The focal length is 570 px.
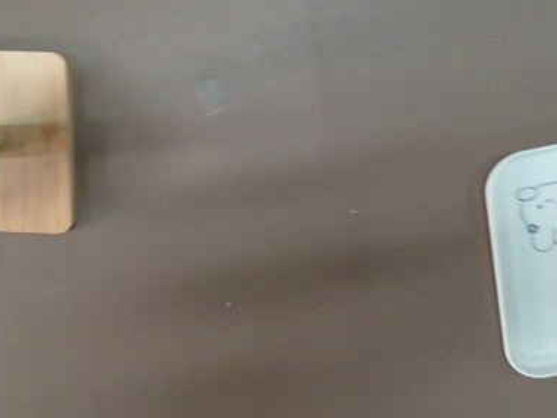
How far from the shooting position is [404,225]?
0.52 metres

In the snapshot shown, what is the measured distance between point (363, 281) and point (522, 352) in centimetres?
16.9

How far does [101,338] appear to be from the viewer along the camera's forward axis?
1.752 ft

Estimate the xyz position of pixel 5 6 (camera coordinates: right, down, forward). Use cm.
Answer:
(-23.2, -17.2, 47.5)

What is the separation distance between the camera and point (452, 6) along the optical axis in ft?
1.59

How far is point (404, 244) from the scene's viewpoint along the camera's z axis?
0.52 metres

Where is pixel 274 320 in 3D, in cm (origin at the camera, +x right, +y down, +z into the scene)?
(-0.5, 10.6, 53.4)

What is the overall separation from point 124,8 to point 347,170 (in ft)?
0.77

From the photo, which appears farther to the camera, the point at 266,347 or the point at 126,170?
the point at 266,347

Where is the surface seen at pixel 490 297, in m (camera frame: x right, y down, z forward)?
(0.197, 0.083, 0.534)

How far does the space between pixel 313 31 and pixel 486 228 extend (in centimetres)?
23.2

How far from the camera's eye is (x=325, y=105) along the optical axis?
49.7cm

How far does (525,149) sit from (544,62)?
0.242 ft

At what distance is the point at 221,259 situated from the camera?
522mm

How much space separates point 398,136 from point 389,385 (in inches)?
9.39

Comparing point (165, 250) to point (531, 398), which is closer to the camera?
point (165, 250)

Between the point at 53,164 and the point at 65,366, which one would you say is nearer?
the point at 53,164

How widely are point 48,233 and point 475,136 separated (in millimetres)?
389

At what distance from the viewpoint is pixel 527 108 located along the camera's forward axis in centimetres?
50.2

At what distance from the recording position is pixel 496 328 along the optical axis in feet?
1.77

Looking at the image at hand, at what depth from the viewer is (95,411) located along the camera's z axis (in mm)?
549
